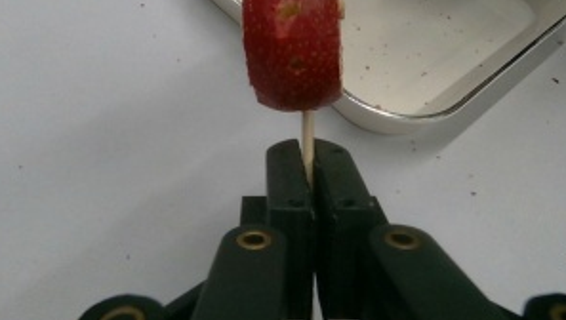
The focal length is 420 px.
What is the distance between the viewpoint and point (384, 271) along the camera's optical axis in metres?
0.06

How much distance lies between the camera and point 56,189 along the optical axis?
0.438ft

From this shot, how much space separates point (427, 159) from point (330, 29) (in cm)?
10.2

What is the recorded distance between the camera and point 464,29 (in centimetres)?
20.1

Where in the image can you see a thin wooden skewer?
(307,126)

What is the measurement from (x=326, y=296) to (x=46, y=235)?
9.5 centimetres

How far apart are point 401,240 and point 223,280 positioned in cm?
3.0

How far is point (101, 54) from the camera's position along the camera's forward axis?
168 mm

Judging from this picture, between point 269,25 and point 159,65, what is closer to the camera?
point 269,25

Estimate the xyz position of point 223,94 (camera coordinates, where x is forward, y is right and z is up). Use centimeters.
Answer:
(16.4, -2.4, 2.6)

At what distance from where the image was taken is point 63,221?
128 millimetres

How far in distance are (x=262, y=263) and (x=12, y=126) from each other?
127 millimetres

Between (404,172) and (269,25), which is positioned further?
(404,172)

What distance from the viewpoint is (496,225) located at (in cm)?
14.8

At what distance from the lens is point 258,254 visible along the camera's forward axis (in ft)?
0.22

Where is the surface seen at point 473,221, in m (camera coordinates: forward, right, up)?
(0.148, 0.066, -0.021)

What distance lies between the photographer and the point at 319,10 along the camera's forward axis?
70mm

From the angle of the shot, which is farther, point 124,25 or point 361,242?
point 124,25
